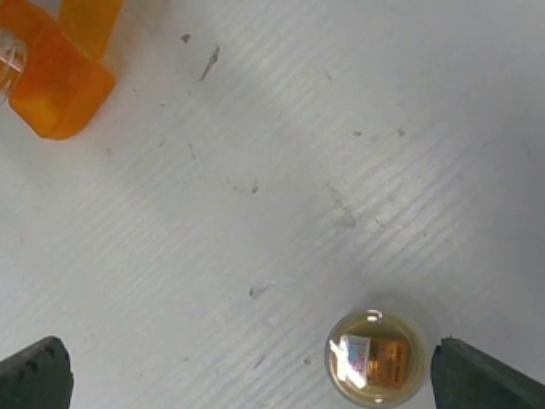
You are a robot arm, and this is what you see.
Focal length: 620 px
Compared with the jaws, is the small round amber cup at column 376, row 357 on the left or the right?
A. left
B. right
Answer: B.
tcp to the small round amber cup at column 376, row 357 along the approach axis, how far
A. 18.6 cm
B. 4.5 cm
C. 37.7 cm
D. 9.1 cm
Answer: B.
